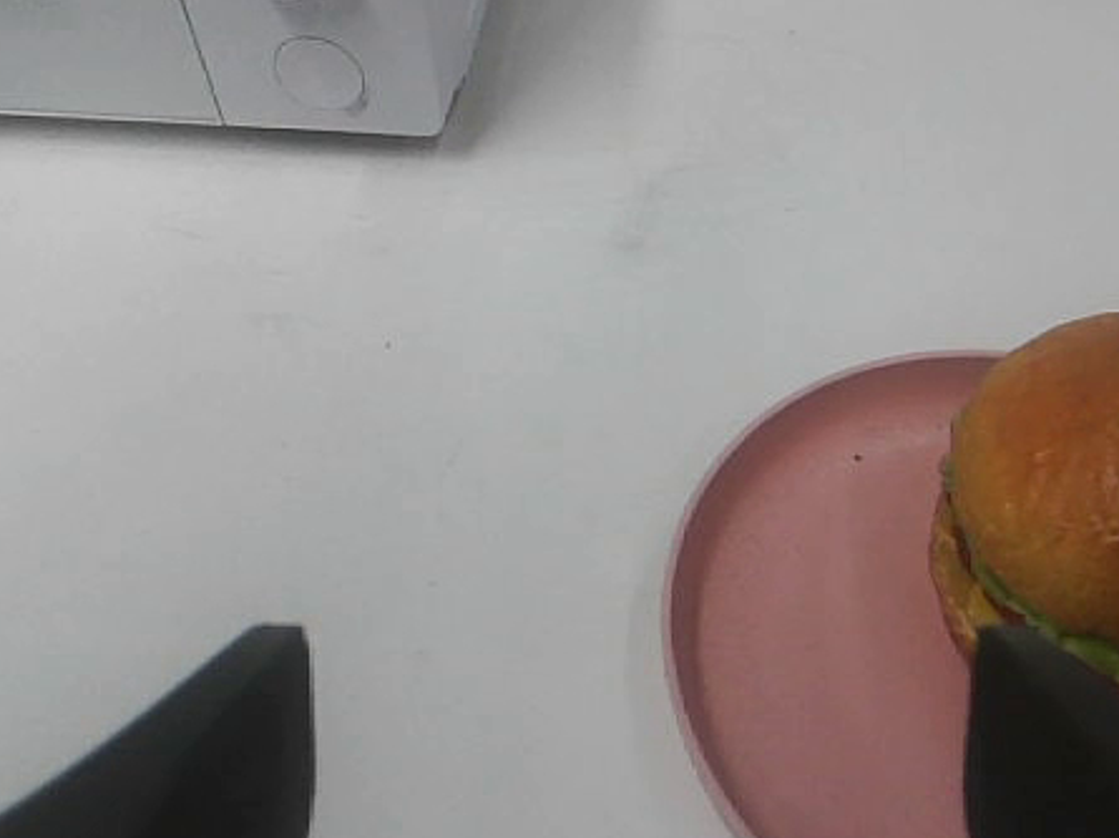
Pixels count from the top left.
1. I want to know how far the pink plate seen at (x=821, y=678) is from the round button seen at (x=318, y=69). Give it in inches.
12.0 inches
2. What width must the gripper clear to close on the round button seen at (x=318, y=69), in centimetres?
3.5 centimetres
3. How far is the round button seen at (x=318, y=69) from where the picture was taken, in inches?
19.6 inches
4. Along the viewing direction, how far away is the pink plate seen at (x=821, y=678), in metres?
0.372 metres
